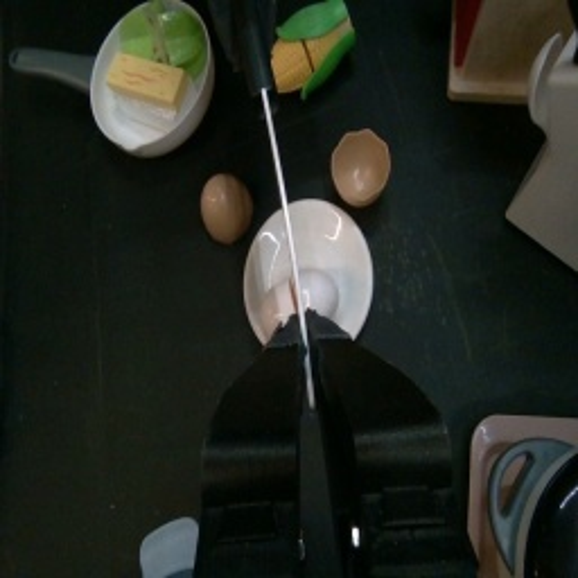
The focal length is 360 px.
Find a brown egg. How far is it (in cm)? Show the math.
Pixel: (226, 204)
Edges: (202, 208), (251, 208)
Apparent size = 251 - 202 = 49 px
Real size ≈ 4.0 cm
Depth = focal length × real size / apparent size = 360 × 4.0 / 49 = 29.4 cm
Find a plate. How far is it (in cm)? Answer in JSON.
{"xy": [326, 238], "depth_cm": 28.3}
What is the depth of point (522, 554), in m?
0.17
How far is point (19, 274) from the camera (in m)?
0.35
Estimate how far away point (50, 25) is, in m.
0.43
